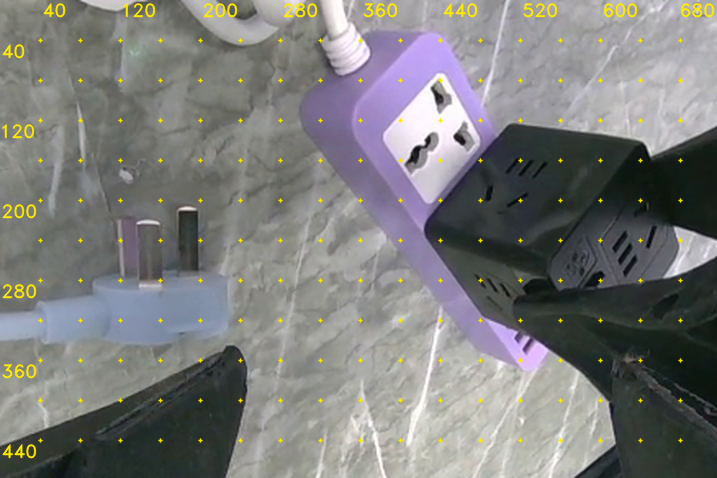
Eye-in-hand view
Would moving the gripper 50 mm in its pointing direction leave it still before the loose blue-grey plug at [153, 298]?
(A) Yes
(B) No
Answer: (B) No
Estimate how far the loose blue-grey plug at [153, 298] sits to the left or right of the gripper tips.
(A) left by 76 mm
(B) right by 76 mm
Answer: (A) left by 76 mm
